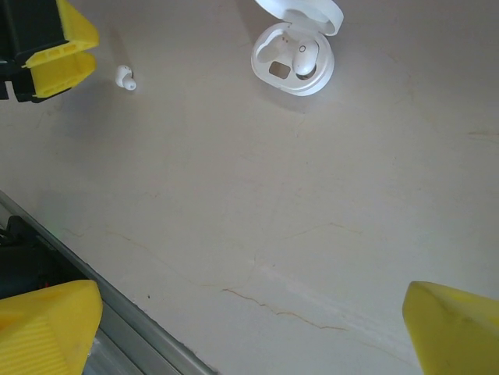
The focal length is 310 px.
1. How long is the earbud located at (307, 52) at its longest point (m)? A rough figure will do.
Estimated 0.02 m.
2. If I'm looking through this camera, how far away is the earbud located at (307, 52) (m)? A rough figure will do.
Roughly 0.19 m.
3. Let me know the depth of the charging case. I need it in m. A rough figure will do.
About 0.19 m.
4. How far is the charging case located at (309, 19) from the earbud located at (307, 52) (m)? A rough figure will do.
I'd say 0.02 m.
